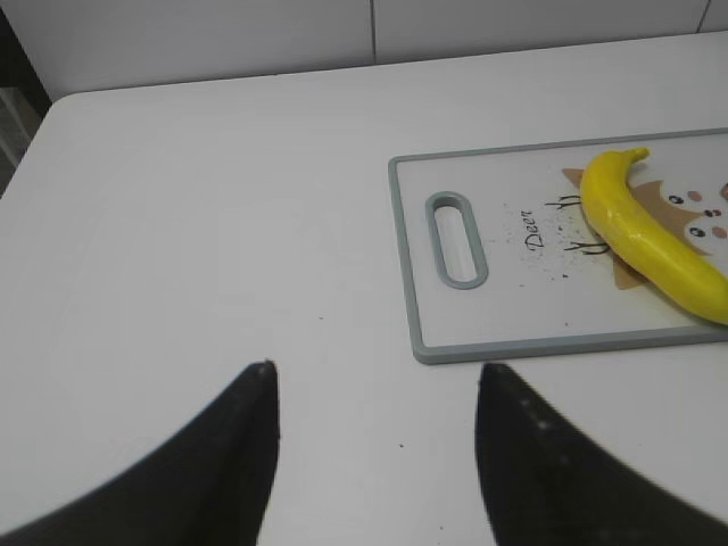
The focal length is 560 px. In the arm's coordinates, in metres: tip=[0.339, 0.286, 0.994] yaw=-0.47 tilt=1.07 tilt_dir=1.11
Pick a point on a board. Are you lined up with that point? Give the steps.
Board: pixel (455, 346)
Where the gripper would land if lowered vertically: below the image
Offset right in the image: about 0.056 m
Offset up in the image: about 0.156 m
Image right, in the arm's axes = (cos(yaw), sin(yaw)) = (cos(-0.47), sin(-0.47)) = (0.892, -0.453)
Image up, in the arm's axes = (-sin(yaw), cos(yaw)) = (0.453, 0.892)
Move = offset right * image right + offset up * image up = 0.056 * (0.892, -0.453) + 0.156 * (0.453, 0.892) = (0.121, 0.114) m
Goal = tip + move = (0.339, 0.286) + (0.121, 0.114) = (0.460, 0.400) m
Length of the move = sqrt(0.121^2 + 0.114^2) = 0.166 m
Lined up (within 0.02 m)? 0.166 >= 0.02, so no
